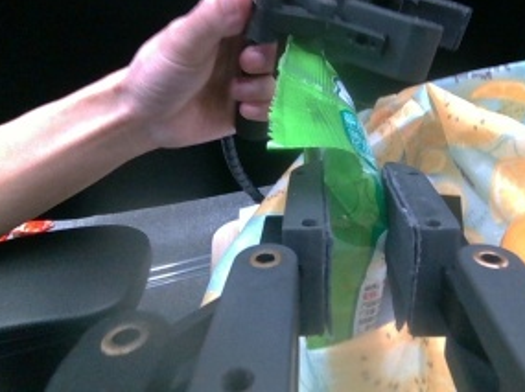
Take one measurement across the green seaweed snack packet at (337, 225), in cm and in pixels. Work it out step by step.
Physical size ≈ 10.8 cm
Edges: (302, 46), (358, 333)
Apparent size = √((358 - 302)² + (333 - 46)²) = 292 px
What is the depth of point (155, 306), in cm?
120.6
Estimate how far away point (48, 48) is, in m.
1.01
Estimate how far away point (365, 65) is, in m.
0.17
